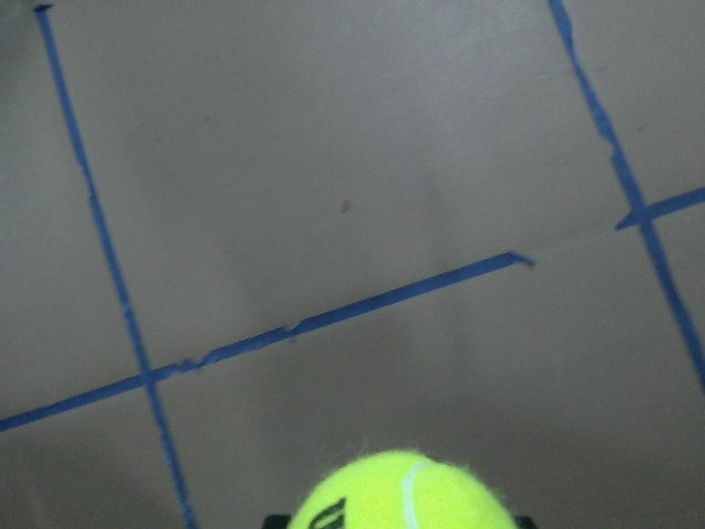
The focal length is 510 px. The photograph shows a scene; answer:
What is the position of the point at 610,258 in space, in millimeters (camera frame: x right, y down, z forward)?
(180, -3, 356)

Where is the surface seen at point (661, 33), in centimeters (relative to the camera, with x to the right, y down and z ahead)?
(21.6, -16.1, 35.7)

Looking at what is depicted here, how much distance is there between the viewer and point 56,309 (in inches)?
17.25

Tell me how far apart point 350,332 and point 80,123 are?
297mm

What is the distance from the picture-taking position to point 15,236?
1.475 ft

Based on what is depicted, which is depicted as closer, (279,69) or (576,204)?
(576,204)

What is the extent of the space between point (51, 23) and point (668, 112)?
1.678 feet

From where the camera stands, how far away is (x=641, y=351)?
350mm

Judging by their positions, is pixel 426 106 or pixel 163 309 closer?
pixel 426 106

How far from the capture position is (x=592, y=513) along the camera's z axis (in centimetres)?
35.2

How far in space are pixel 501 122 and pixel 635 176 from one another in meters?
0.10

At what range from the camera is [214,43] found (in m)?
0.42

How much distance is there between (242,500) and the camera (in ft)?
1.31

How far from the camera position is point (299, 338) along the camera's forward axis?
39.7 centimetres

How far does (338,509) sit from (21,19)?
53.3 centimetres

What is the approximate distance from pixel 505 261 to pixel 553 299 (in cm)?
4.3

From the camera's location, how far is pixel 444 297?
0.38m

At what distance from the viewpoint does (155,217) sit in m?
0.42

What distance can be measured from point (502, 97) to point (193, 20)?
26.2 centimetres

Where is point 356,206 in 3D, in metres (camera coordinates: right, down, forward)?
(0.002, -0.043, 0.393)

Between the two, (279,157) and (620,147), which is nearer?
(620,147)
